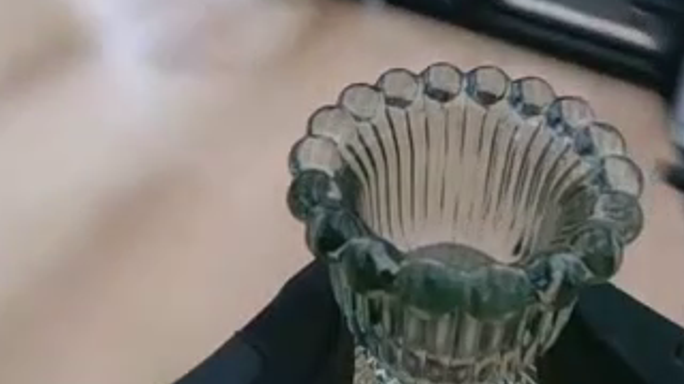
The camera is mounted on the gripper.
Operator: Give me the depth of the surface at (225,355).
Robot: Around 0.073 meters.
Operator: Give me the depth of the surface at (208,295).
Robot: Around 0.343 meters.
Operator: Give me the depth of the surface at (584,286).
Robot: Around 0.080 meters.
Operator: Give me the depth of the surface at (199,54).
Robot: Around 0.549 meters.
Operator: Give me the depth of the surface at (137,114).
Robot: Around 0.459 meters.
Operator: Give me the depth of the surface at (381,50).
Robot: Around 0.632 meters.
